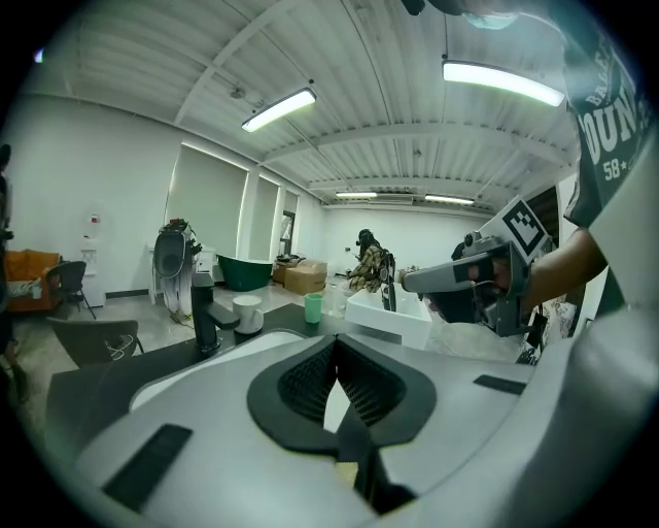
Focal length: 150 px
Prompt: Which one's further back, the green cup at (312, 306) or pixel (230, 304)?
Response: pixel (230, 304)

